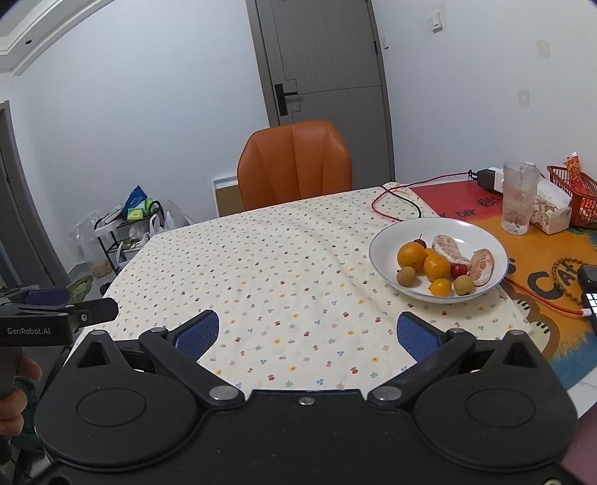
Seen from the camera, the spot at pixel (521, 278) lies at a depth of 0.331 m.
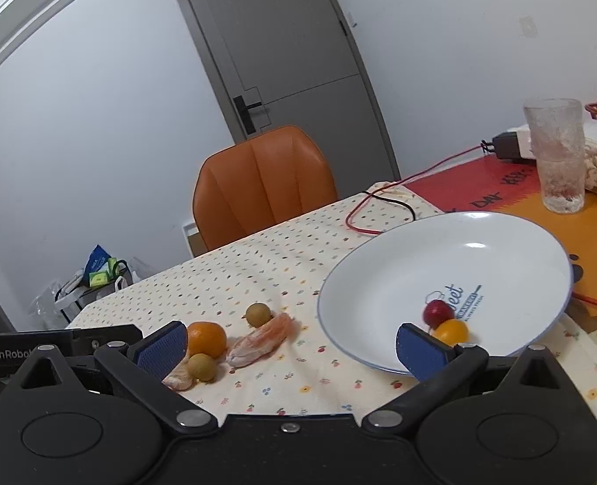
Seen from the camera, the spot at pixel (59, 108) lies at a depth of 1.617 m.
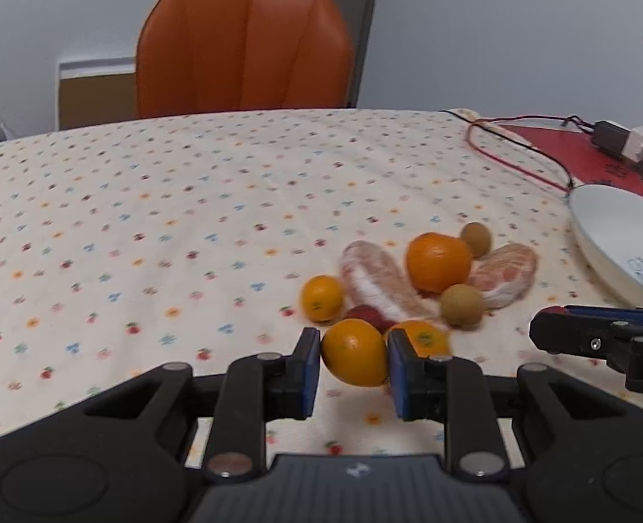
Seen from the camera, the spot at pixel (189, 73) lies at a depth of 0.864 m.
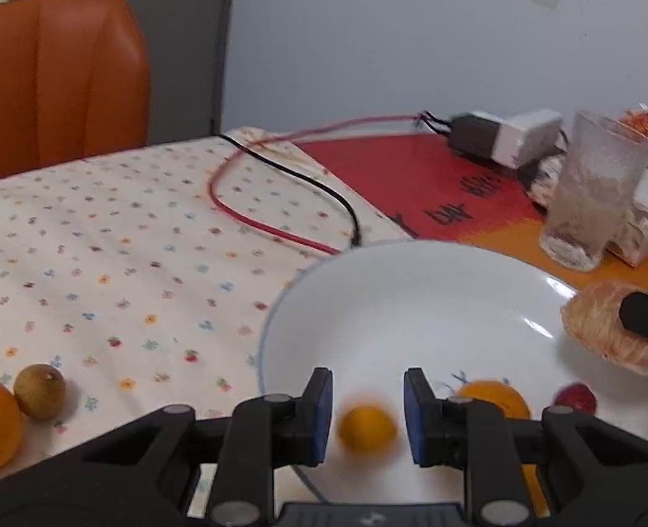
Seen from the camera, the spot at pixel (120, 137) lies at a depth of 0.767 m.
